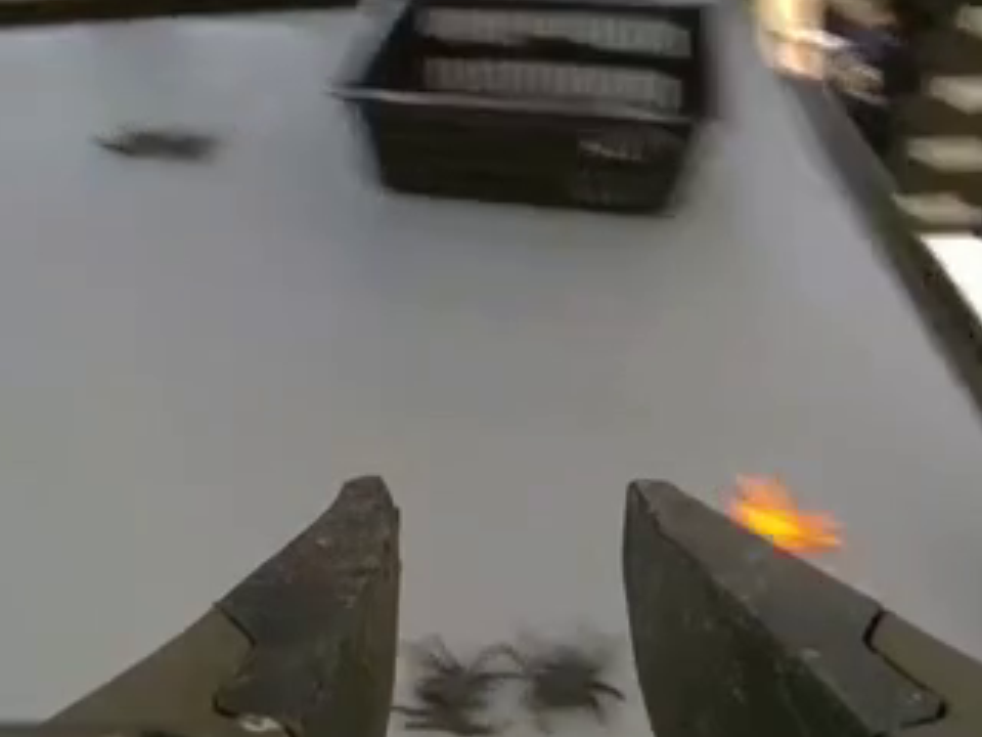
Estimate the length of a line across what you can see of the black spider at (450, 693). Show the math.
True size ≈ 1.9 cm
Edge pixels: (446, 731), (455, 658)
Apparent size = √((455 - 446)² + (731 - 658)²) = 74 px
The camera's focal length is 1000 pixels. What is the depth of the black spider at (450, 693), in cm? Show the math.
Distance from the camera = focal length × true size / apparent size = 1000 × 1.9 / 74 = 25.7 cm
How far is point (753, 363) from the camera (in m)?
0.348
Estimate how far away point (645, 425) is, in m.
0.328
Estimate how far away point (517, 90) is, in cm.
48.3
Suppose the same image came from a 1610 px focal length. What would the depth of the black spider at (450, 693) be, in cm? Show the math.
Distance from the camera = focal length × true size / apparent size = 1610 × 1.9 / 74 = 41.3 cm
